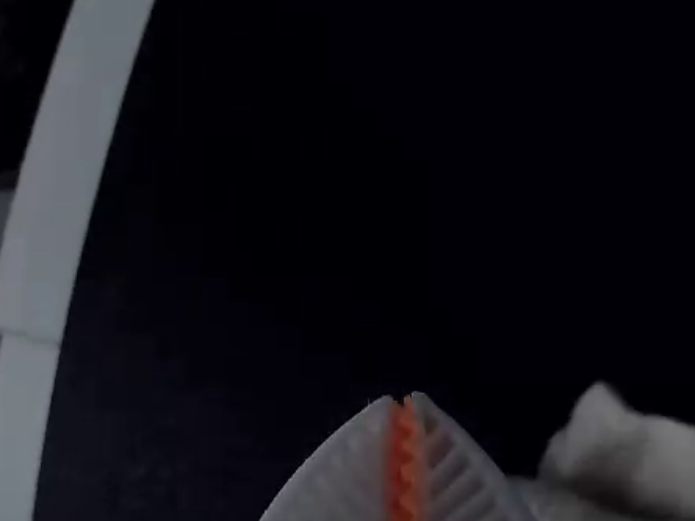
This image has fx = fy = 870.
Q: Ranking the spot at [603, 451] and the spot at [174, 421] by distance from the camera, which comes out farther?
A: the spot at [174, 421]
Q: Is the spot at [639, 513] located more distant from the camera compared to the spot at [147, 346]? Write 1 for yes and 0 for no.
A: 0
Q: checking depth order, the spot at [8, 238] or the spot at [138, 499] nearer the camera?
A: the spot at [138, 499]
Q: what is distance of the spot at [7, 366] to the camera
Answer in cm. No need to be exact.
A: about 72cm
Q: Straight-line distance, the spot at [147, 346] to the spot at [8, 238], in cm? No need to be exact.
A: about 32cm
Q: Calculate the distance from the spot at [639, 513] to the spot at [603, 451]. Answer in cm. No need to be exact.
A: about 3cm
